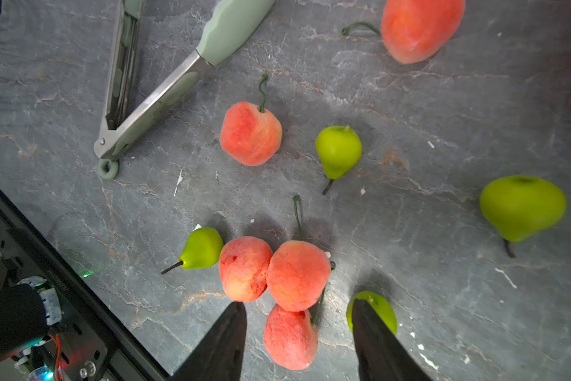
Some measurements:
If the pear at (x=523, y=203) were exchanged with the peach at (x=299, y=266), would the pear have to travel leftward in the camera's view?
1) no
2) yes
=> 2) yes
Which direction word would guide someone correctly about where the peach is relative to the pear, left or right?
1) right
2) left
=> 2) left
